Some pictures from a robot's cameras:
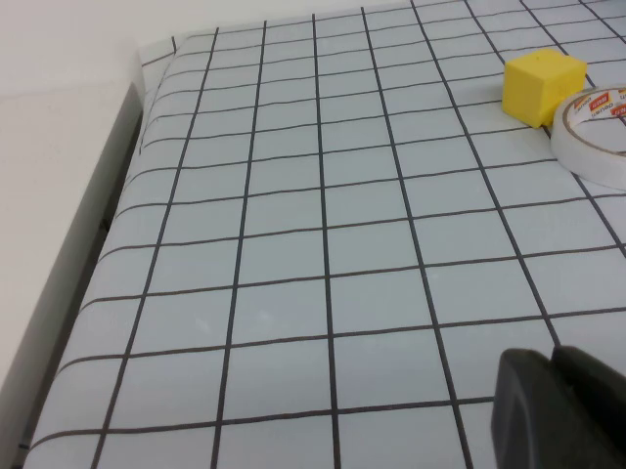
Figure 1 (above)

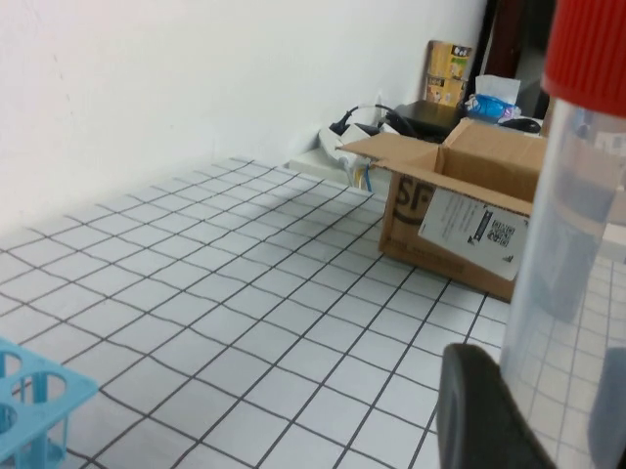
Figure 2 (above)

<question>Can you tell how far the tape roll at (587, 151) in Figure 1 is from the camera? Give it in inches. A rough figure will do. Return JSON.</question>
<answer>{"value_in": 13}</answer>
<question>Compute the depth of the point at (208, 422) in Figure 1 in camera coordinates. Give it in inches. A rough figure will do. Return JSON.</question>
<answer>{"value_in": 10}</answer>
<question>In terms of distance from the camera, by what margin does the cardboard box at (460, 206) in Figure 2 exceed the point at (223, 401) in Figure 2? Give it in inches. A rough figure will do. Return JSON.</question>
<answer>{"value_in": 6}</answer>
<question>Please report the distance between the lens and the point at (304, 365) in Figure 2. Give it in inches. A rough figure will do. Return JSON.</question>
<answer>{"value_in": 17}</answer>
